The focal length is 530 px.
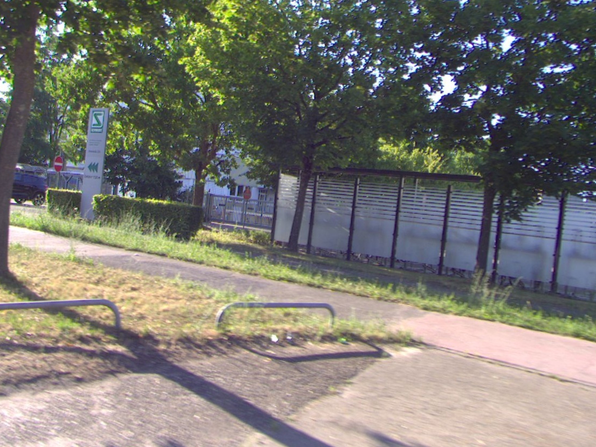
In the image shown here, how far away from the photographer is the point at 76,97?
19.8 m

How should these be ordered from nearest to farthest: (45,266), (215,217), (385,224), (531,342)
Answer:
(531,342), (45,266), (385,224), (215,217)

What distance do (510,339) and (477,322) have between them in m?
1.05

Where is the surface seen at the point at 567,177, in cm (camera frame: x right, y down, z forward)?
(579, -95, 1193)

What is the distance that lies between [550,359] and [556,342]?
1.04 metres

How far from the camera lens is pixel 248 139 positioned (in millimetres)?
15747

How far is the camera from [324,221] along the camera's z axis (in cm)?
1827

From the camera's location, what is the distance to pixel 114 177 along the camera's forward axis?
3576cm

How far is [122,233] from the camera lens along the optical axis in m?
14.7

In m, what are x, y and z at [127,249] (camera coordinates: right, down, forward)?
(-3.95, 0.59, 12.02)

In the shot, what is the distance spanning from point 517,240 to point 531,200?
11.5 ft

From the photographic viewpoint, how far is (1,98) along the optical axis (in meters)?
43.3

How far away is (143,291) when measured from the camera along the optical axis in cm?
771

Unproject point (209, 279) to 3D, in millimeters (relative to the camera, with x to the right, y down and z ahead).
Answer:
(-1603, 959, 9450)

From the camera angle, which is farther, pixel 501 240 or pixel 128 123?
pixel 128 123

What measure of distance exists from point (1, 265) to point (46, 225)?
7005 mm

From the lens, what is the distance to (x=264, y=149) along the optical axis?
1557 centimetres

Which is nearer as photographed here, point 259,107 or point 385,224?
point 259,107

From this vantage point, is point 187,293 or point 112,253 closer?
point 187,293

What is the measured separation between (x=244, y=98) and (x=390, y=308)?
8.47 metres

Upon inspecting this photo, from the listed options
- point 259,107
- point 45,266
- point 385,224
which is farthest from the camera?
point 385,224

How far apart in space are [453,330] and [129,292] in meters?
4.61

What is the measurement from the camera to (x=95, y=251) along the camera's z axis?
11210mm
